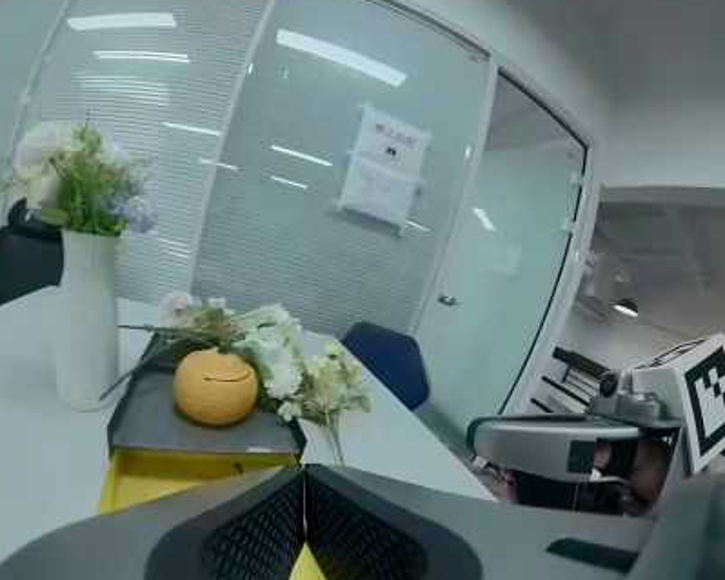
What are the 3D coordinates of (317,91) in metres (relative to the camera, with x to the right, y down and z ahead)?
(-0.159, -0.859, 1.065)

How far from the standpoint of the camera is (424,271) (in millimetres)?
1370

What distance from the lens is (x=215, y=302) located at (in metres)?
0.41

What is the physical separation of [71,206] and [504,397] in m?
2.20

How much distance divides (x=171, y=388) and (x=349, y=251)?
3.322 feet

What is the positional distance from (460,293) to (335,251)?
1384 millimetres

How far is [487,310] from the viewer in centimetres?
203.1

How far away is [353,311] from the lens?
1.29m

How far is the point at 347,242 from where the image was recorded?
3.995 feet

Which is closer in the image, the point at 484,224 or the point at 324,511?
the point at 324,511

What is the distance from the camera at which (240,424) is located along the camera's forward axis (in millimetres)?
266

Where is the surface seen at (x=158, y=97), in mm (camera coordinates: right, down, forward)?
(-797, -860, 854)

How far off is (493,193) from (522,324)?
1.04m

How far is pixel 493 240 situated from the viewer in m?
2.10

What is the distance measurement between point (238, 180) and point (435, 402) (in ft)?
6.88

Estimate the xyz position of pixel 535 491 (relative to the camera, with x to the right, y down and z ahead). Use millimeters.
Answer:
(127, 131, 150)

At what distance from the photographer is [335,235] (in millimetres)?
1193

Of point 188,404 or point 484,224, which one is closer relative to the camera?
point 188,404

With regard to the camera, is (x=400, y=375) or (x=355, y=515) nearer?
(x=355, y=515)

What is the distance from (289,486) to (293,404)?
232 mm

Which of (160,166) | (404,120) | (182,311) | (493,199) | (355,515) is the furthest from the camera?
(493,199)

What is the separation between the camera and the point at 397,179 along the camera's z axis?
4.031ft

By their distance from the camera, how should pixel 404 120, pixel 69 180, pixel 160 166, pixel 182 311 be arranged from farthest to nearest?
pixel 404 120 → pixel 160 166 → pixel 182 311 → pixel 69 180
